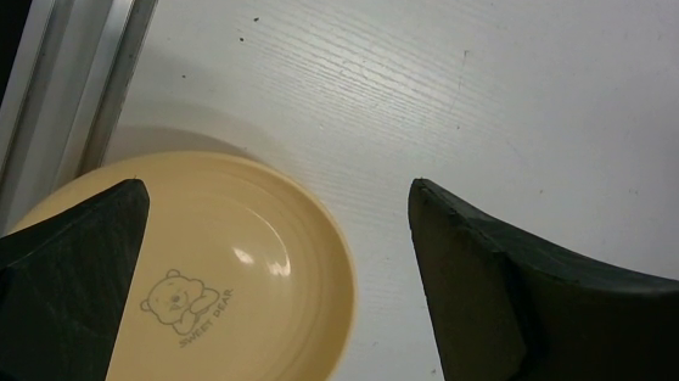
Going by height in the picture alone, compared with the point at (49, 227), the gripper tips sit higher.
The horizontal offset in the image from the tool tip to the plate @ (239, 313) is 26 mm left.
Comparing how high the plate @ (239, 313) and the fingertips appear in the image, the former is lower.
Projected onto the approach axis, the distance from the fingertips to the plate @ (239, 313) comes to 15 mm.
